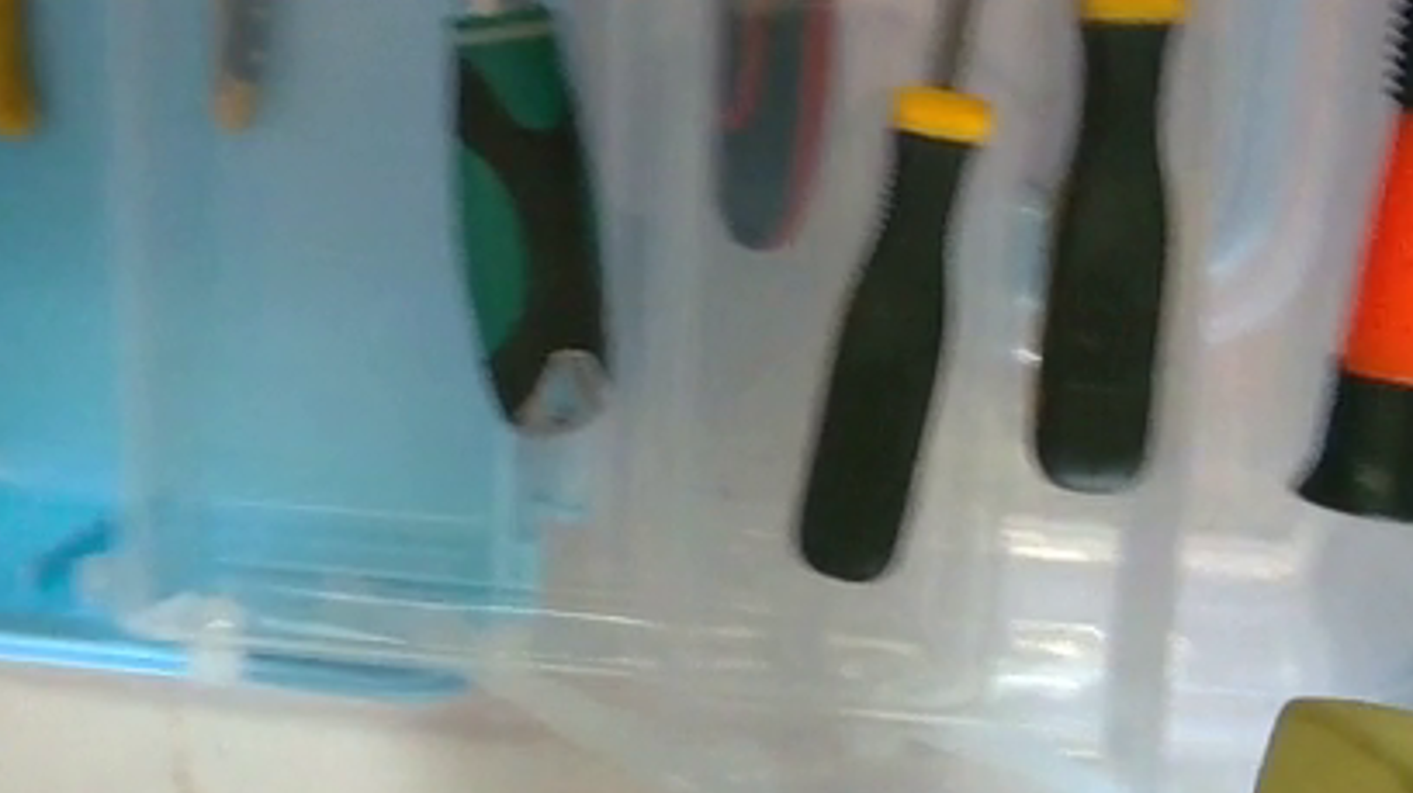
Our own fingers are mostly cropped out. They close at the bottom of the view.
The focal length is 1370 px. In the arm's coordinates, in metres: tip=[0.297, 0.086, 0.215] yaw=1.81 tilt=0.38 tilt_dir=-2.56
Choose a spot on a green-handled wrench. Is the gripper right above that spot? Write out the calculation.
Green-handled wrench: pixel (500, 143)
Spot straight below the gripper: (701, 333)
Offset right in the image ≈ -0.026 m
Offset up in the image ≈ 0.041 m
Image right, in the arm's axes = (cos(yaw), sin(yaw)) = (cos(1.81), sin(1.81)) = (-0.237, 0.972)
Image up, in the arm's axes = (-sin(yaw), cos(yaw)) = (-0.972, -0.237)
Move = offset right · image right + offset up · image up = -0.026 · (-0.237, 0.972) + 0.041 · (-0.972, -0.237) = (-0.034, -0.035) m
Target = tip + move = (0.297, 0.086) + (-0.034, -0.035) = (0.263, 0.051) m
Length of the move = √((-0.034)² + (-0.035)²) = 0.049 m
Lined up (within 0.02 m)? 0.049 ≥ 0.02, so no
